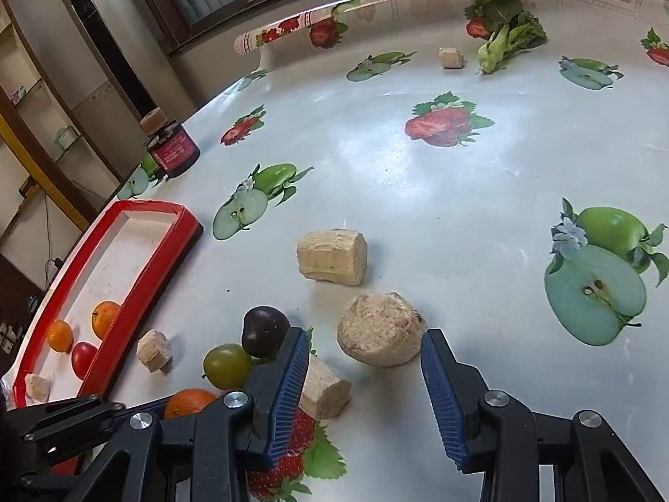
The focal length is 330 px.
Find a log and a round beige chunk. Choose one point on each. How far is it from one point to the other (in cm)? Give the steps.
Log: at (333, 257), depth ≈ 17.1 cm
Round beige chunk: at (379, 330), depth ≈ 13.4 cm
Gap in the image plane ≈ 3.7 cm
Depth gap = 17.1 − 13.4 = 3.7 cm
Straight-line distance = √(gap in the image plane² + depth gap²) = √(3.7² + 3.7²) = 5.2 cm
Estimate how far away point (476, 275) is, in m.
0.165
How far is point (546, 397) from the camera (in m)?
0.117
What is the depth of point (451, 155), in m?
0.227
